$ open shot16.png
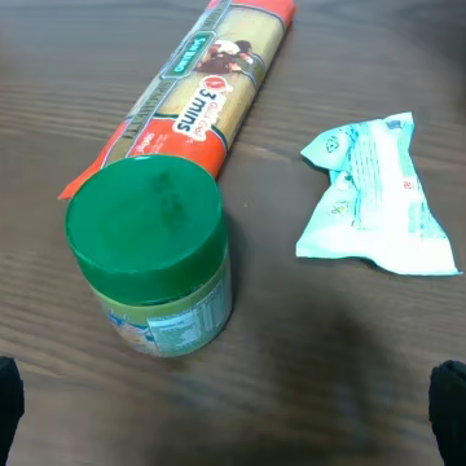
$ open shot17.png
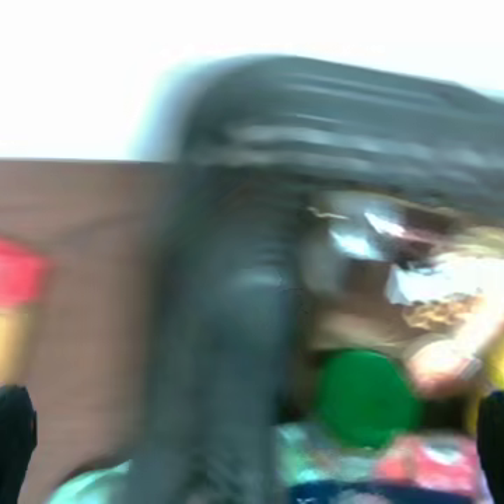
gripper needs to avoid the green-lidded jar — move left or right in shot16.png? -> right
